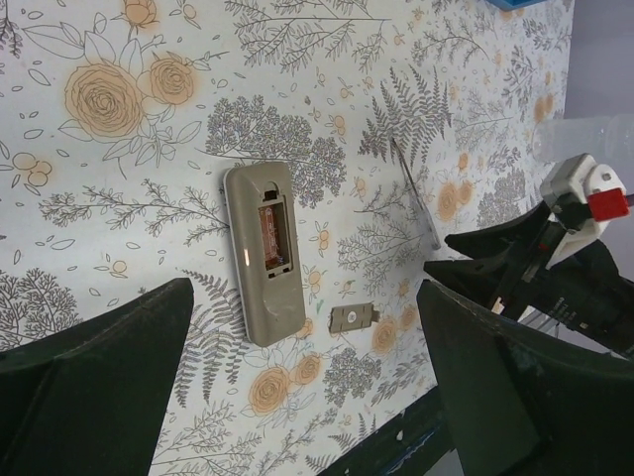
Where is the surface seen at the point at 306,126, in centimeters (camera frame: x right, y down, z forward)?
(-0.2, -8.9, 30.2)

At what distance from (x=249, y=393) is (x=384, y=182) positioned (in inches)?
8.77

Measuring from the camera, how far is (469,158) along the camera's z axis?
47.0 centimetres

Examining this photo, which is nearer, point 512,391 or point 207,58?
point 512,391

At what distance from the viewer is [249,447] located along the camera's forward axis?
0.310 metres

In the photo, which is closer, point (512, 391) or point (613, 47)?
point (512, 391)

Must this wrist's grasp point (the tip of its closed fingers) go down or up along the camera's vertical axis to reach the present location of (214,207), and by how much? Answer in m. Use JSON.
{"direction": "up", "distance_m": 0.041}

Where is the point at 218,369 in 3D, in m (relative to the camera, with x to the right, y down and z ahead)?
(-0.066, 0.092, 0.281)

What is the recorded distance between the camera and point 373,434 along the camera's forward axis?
0.425 meters

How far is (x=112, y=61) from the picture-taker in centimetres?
20.9

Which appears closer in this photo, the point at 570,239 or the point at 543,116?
the point at 570,239

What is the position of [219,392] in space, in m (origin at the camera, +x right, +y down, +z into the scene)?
(-0.066, 0.110, 0.284)

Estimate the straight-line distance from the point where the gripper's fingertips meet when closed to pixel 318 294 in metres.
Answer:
0.188

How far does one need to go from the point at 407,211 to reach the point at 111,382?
353mm

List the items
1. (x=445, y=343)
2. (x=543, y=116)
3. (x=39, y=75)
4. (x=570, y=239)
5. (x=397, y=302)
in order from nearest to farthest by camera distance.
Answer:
(x=445, y=343) → (x=39, y=75) → (x=570, y=239) → (x=397, y=302) → (x=543, y=116)

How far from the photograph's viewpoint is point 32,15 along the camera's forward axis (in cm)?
18.5

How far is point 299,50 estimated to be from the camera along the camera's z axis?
0.287m

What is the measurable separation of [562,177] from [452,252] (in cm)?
21.7

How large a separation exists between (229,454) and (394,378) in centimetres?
20.7

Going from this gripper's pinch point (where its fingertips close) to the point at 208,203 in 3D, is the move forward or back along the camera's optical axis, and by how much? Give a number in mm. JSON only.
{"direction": "forward", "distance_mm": 108}

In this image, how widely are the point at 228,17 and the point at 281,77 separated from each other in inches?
2.07

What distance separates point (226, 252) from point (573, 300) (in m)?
0.274

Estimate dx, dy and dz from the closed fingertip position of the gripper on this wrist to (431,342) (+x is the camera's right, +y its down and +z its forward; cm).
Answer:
(4.4, 1.7, -1.4)

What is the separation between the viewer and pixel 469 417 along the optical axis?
0.341 feet

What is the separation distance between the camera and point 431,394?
494 millimetres

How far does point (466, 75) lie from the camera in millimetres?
440

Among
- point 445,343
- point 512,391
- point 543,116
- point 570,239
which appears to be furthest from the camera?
point 543,116
